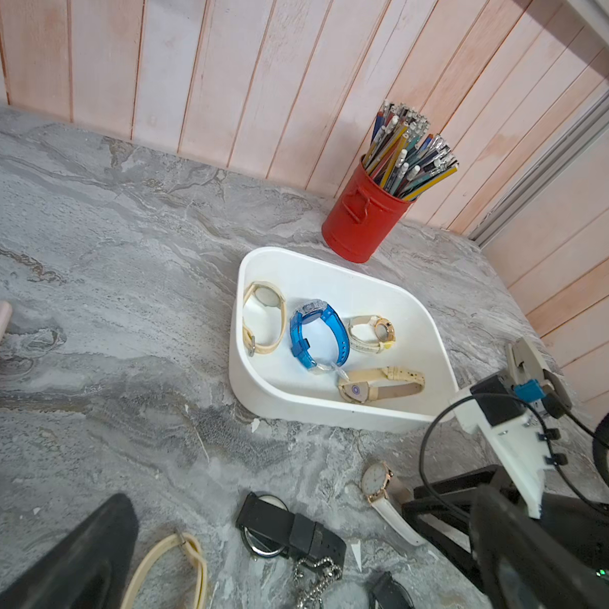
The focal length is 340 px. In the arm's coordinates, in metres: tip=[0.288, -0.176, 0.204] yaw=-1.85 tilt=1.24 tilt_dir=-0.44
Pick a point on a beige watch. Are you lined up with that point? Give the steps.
Beige watch: pixel (380, 324)
Spot straight below the gripper: (179, 584)
Gap right in the picture ≈ 0.181 m
Gap up in the picture ≈ 0.246 m
Picture right, in the arm's axes = (cos(yaw), sin(yaw)) = (cos(-1.85), sin(-1.85)) = (-0.276, -0.961)
Picture up, in the arm's axes = (-sin(yaw), cos(yaw)) = (0.961, -0.276)
Move = gap right × picture right + gap up × picture up = 0.181 × (-0.276, -0.961) + 0.246 × (0.961, -0.276) = (0.186, -0.242) m
New position = tip + move = (0.288, -0.176) + (0.186, -0.242) = (0.474, -0.418) m
Distance to move = √(0.186² + (-0.242)²) = 0.305 m
Lined up (within 0.02 m)? 0.305 ≥ 0.02, so no
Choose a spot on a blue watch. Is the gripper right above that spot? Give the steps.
Blue watch: pixel (316, 309)
Spot straight below the gripper: (179, 584)
Gap right in the picture ≈ 0.086 m
Gap up in the picture ≈ 0.223 m
Picture right, in the arm's axes = (cos(yaw), sin(yaw)) = (cos(-1.85), sin(-1.85)) = (-0.276, -0.961)
Picture up, in the arm's axes = (-sin(yaw), cos(yaw)) = (0.961, -0.276)
Move = gap right × picture right + gap up × picture up = 0.086 × (-0.276, -0.961) + 0.223 × (0.961, -0.276) = (0.191, -0.144) m
New position = tip + move = (0.288, -0.176) + (0.191, -0.144) = (0.479, -0.320) m
Distance to move = √(0.191² + (-0.144)²) = 0.239 m
Lined up (within 0.02 m)? 0.239 ≥ 0.02, so no
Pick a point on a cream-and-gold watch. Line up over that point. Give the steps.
Cream-and-gold watch: pixel (384, 489)
Spot straight below the gripper: (179, 584)
Gap right in the picture ≈ 0.157 m
Gap up in the picture ≈ 0.066 m
Picture right, in the arm's axes = (cos(yaw), sin(yaw)) = (cos(-1.85), sin(-1.85)) = (-0.276, -0.961)
Picture up, in the arm's axes = (-sin(yaw), cos(yaw)) = (0.961, -0.276)
Move = gap right × picture right + gap up × picture up = 0.157 × (-0.276, -0.961) + 0.066 × (0.961, -0.276) = (0.020, -0.169) m
New position = tip + move = (0.288, -0.176) + (0.020, -0.169) = (0.308, -0.345) m
Distance to move = √(0.020² + (-0.169)²) = 0.170 m
Lined up before the move (within 0.02 m)? 0.170 ≥ 0.02, so no
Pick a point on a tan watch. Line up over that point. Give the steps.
Tan watch: pixel (357, 387)
Spot straight below the gripper: (179, 584)
Gap right in the picture ≈ 0.143 m
Gap up in the picture ≈ 0.159 m
Picture right, in the arm's axes = (cos(yaw), sin(yaw)) = (cos(-1.85), sin(-1.85)) = (-0.276, -0.961)
Picture up, in the arm's axes = (-sin(yaw), cos(yaw)) = (0.961, -0.276)
Move = gap right × picture right + gap up × picture up = 0.143 × (-0.276, -0.961) + 0.159 × (0.961, -0.276) = (0.113, -0.181) m
New position = tip + move = (0.288, -0.176) + (0.113, -0.181) = (0.401, -0.357) m
Distance to move = √(0.113² + (-0.181)²) = 0.213 m
Lined up before the move (within 0.02 m)? 0.213 ≥ 0.02, so no
